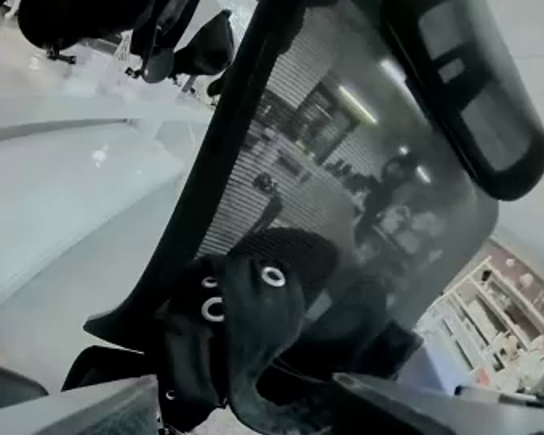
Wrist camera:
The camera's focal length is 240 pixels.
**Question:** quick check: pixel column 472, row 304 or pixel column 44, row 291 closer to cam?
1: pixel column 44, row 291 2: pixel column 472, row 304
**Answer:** 1

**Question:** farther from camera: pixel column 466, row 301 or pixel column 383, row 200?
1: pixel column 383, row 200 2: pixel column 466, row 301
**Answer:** 2

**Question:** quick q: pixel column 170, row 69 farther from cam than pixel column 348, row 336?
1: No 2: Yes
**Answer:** 2

